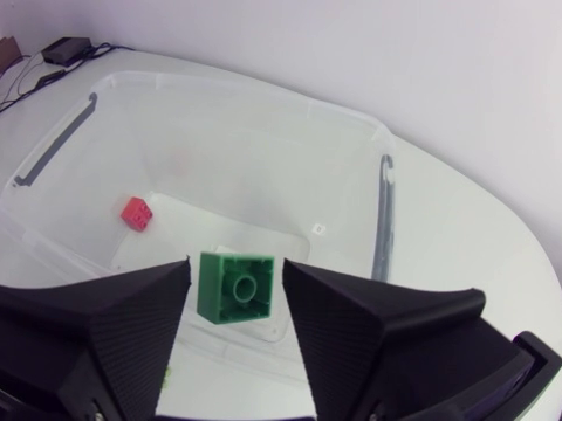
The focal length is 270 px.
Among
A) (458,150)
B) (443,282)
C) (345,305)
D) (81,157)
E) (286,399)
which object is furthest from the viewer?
(458,150)

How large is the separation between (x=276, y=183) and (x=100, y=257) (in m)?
0.23

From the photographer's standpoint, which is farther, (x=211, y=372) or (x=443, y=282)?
(x=443, y=282)

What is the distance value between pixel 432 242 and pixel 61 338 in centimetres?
41.9

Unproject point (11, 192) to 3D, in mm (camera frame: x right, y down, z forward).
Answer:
(-212, -11, 129)

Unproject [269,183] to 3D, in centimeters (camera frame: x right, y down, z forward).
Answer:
(-1.1, -2.8, 27.4)

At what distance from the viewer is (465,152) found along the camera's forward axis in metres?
0.42

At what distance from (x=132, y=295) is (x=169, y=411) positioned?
252 mm

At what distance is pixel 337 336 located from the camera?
0.228ft

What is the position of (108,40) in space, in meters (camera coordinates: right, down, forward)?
(-0.539, -0.557, 0.595)

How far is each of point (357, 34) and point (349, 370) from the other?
466mm

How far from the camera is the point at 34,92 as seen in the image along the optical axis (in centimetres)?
47.4

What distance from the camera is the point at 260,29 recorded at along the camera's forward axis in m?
0.43

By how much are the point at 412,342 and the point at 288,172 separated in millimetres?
219

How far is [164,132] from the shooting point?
9.96 inches

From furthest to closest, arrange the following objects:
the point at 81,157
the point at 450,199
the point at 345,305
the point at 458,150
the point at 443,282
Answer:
the point at 458,150 → the point at 450,199 → the point at 443,282 → the point at 81,157 → the point at 345,305

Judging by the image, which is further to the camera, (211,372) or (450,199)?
(450,199)

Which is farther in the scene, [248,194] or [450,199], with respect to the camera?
[450,199]

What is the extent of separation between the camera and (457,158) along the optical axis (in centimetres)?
44.3

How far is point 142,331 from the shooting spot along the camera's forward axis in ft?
0.21

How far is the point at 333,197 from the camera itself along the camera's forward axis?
0.27 meters

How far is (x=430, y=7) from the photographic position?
26.4cm

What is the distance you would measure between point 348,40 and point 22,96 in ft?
2.92
